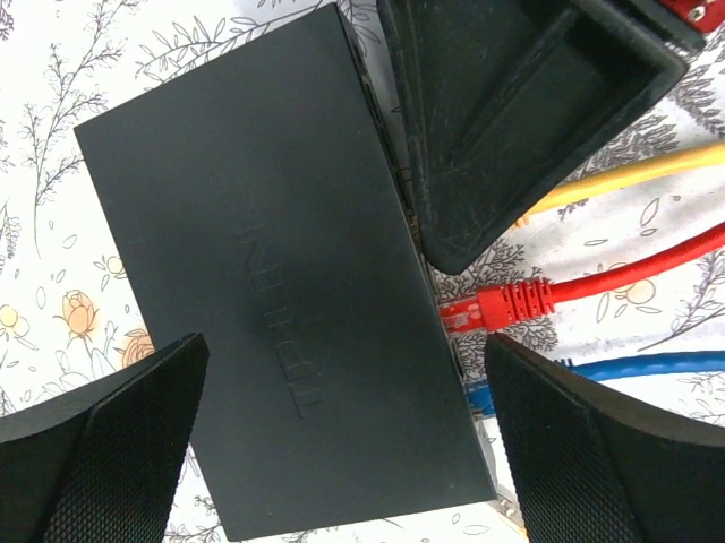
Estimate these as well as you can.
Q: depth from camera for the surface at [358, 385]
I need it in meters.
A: 0.155
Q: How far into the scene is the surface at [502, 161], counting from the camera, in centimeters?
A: 12.4
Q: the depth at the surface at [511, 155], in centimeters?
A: 12.3
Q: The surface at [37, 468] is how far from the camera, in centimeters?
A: 6.7
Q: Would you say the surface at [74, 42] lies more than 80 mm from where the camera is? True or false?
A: True.
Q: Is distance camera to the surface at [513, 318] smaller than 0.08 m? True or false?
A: False.
